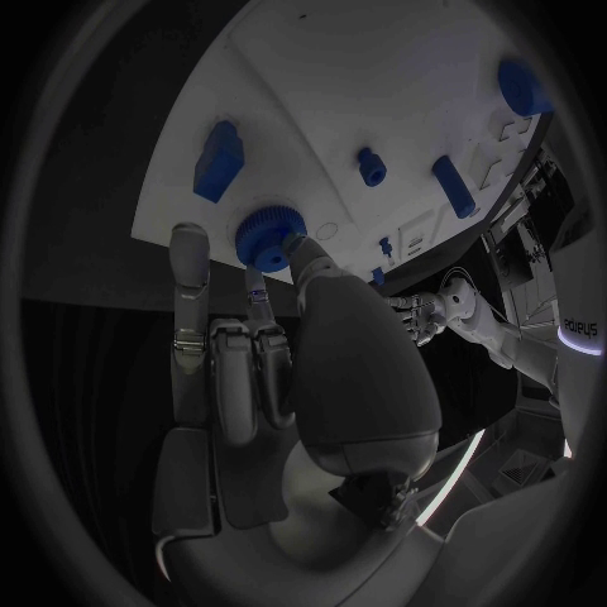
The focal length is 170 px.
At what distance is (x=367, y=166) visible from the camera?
7.3cm

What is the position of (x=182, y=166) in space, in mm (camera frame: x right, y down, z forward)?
(-62, -58, 66)

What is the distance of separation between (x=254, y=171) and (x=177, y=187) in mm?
47

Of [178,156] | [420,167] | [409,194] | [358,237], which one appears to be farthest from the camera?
[358,237]

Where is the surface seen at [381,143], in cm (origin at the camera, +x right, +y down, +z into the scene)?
(4.6, -7.1, 7.2)

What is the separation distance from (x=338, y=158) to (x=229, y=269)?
0.136 metres

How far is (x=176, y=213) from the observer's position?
0.088m

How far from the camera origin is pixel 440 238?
244mm

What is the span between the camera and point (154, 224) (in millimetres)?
86

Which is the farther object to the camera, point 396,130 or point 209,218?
point 209,218

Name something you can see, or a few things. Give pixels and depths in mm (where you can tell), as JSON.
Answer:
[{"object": "board", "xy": [329, 90]}, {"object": "knob", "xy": [262, 237], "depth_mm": 125}]

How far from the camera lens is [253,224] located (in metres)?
0.114

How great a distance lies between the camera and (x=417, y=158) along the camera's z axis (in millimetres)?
83

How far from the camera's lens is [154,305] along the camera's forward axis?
0.176m

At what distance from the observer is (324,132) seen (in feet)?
0.210

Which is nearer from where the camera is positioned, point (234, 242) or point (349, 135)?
point (349, 135)

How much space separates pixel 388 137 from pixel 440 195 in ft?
0.456

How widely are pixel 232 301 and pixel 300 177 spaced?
0.619 ft
